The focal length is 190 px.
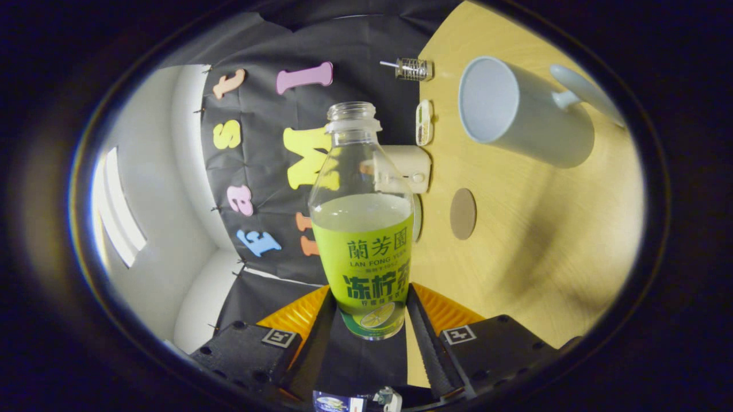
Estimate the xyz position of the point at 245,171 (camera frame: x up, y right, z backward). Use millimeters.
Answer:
(234, -708, -898)

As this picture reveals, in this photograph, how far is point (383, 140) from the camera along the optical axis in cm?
72.1

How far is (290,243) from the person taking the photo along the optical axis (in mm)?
1090

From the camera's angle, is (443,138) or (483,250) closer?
(483,250)

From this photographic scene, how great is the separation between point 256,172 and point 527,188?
1.110m

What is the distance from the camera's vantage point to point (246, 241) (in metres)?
1.171

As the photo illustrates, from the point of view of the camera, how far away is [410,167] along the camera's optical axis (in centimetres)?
46.0

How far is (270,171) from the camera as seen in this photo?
2.876 ft

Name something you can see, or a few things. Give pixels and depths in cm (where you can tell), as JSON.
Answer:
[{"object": "bottle", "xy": [362, 228], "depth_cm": 8.5}, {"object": "small glass vial", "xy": [413, 69]}, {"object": "wooden table", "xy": [533, 246]}, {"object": "cream box", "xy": [408, 167], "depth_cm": 46.1}, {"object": "round brown coaster", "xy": [463, 214], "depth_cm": 32.0}, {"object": "white cup", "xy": [519, 114]}]

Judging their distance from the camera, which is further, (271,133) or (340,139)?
(271,133)

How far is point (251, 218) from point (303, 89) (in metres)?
0.936

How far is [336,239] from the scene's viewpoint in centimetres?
8.9

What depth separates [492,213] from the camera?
0.732 ft

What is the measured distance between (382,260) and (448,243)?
0.344 metres

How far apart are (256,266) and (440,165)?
1537mm

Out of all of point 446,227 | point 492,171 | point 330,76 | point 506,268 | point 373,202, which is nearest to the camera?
point 373,202

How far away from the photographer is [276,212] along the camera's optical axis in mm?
995

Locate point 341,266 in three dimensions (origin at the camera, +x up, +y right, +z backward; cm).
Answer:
(-3.7, -1.4, -9.3)
